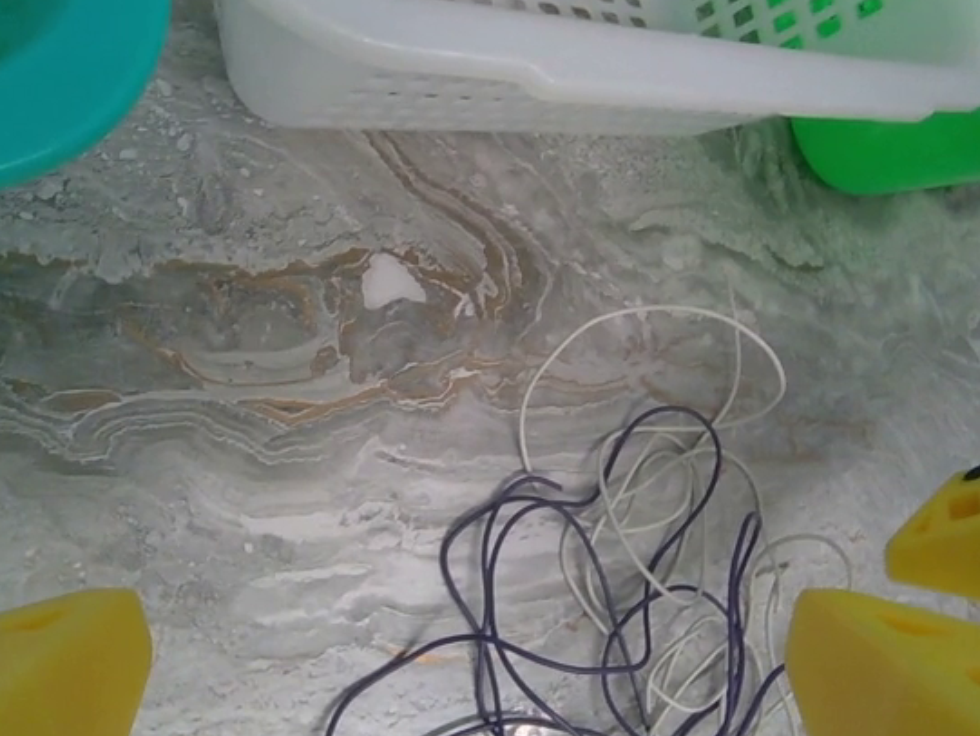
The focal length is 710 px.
If you covered the left half of this photo with your hand, would most of the green basket near (948, 147) still be visible?
Answer: yes
Would a gripper nudging the teal basket near (67, 15) straight to the image's vertical midline push it left or right?
Answer: right
